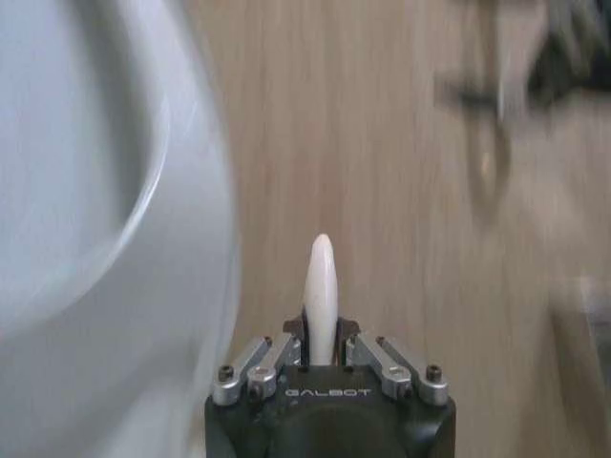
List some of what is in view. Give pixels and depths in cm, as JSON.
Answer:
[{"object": "handle", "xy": [318, 297], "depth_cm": 18.6}]

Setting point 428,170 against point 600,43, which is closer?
point 600,43

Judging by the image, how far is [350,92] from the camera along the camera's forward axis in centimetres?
55.3

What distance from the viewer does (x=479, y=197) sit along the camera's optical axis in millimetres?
458

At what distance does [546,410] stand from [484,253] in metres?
0.167

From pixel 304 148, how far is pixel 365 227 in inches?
6.25

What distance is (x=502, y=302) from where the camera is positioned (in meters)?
0.426

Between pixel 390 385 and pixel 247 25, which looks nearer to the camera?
pixel 390 385

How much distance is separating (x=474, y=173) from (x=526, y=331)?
0.182 meters

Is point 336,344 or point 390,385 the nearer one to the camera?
point 390,385

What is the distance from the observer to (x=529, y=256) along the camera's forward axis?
425mm

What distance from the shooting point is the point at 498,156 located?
1.505ft

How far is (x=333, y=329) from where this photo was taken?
181 mm

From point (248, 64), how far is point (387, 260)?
1.341 ft

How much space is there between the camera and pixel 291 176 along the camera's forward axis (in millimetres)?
562

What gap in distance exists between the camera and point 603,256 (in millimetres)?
398

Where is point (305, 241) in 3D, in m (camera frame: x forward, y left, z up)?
(0.533, -0.003, -0.010)

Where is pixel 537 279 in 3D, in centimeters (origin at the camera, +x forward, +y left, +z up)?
(41.8, -32.3, -4.6)
